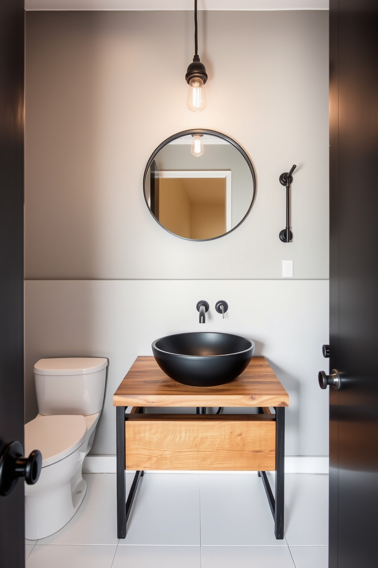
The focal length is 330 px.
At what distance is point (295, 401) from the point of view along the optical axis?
1.83 metres

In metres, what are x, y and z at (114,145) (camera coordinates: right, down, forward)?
(-0.40, -0.75, 1.79)

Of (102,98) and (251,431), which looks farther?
(102,98)

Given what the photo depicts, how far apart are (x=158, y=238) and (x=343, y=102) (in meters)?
1.14

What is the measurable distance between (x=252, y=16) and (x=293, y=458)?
7.82 feet

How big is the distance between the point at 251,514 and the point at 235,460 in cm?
37

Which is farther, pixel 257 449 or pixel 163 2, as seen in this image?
pixel 163 2

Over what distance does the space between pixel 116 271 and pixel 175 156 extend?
2.29ft

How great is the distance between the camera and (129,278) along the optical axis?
71.2 inches

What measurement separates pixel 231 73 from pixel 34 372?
6.16 ft

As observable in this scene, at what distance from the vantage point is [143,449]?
4.42 feet

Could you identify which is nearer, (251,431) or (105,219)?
(251,431)

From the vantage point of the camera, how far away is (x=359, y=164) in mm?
743

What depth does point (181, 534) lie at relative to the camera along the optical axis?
139 centimetres

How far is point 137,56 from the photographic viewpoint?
1764mm

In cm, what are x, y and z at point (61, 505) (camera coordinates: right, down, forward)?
(-55, 96, 144)

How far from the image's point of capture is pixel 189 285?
1790mm

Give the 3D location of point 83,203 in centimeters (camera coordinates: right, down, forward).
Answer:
(-57, -44, 180)

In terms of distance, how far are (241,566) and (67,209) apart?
1.80 meters

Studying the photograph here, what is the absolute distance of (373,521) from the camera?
656 mm

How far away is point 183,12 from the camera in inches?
68.8
